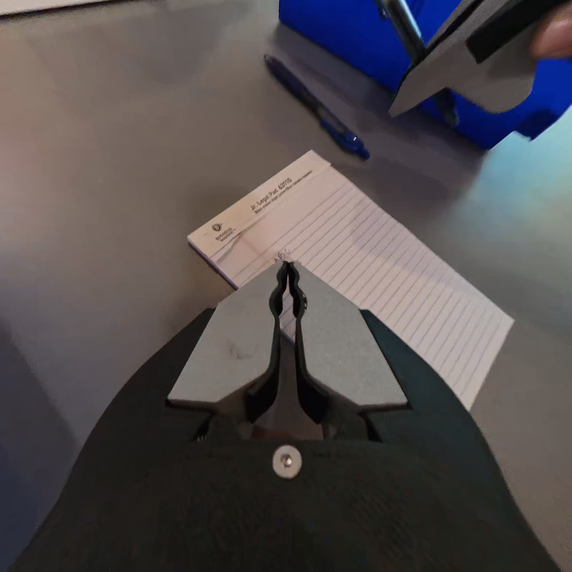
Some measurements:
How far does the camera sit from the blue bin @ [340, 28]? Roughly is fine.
Maybe 247 millimetres.
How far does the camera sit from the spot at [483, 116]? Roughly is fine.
Maybe 231 millimetres.
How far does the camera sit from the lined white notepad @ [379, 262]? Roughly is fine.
Maybe 186 millimetres.
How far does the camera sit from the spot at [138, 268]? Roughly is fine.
Maybe 157 millimetres.
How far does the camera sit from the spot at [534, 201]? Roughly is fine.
Maybe 240 millimetres.
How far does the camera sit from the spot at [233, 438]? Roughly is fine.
Maybe 56 millimetres.
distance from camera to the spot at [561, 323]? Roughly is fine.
Depth: 194 millimetres.
